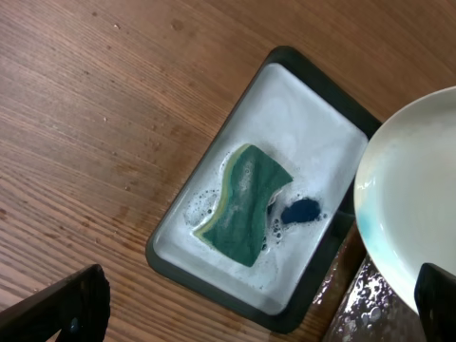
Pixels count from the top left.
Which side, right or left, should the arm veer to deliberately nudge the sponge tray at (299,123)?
right
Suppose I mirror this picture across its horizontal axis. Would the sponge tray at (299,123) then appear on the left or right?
right
